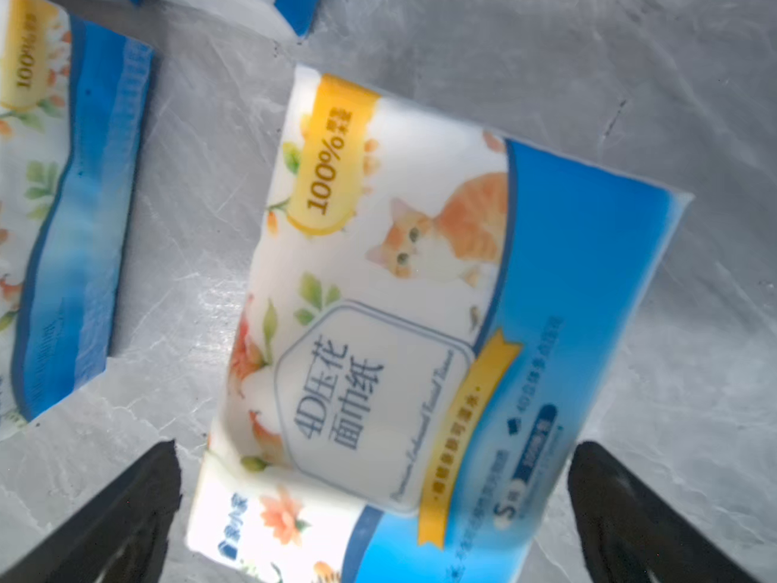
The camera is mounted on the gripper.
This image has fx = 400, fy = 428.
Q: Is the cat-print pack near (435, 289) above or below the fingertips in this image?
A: above
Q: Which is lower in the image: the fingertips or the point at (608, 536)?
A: the point at (608, 536)
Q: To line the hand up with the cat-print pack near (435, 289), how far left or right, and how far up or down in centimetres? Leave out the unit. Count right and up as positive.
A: 1.1, 4.4
